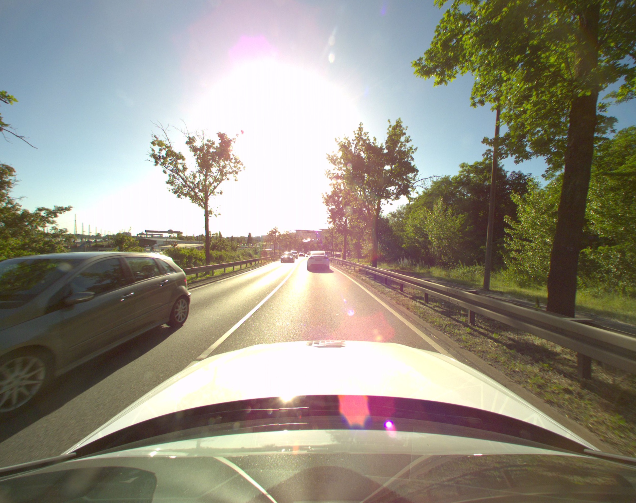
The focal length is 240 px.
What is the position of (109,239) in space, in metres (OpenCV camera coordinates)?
(-17.50, -1.01, 20.42)

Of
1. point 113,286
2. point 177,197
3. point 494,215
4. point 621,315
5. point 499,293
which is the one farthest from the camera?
point 177,197

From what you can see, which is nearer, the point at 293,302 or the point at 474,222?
the point at 293,302

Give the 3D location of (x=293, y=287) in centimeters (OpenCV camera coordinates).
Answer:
(-104, 151, 1036)

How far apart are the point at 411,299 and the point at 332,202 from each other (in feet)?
68.8

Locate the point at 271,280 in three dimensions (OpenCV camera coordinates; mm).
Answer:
(-2546, 1531, 13079)

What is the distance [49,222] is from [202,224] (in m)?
6.37

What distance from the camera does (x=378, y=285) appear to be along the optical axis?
1015cm

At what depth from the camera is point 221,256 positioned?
1068 inches

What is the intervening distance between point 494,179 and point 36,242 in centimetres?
1895

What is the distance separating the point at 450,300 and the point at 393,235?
2783 cm

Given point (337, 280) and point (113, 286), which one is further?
point (337, 280)

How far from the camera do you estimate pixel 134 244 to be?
2133 centimetres

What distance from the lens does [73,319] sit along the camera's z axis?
297 centimetres

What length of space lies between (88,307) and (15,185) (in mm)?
12639

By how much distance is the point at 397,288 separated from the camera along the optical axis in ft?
29.8

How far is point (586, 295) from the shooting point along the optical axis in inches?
296

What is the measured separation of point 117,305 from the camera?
3552mm

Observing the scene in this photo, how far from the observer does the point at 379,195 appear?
15.5 metres

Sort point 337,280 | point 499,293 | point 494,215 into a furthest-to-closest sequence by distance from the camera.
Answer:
point 337,280
point 494,215
point 499,293

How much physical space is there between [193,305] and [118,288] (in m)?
2.21

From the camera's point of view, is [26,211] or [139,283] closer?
[139,283]

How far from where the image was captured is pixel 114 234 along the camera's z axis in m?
20.7
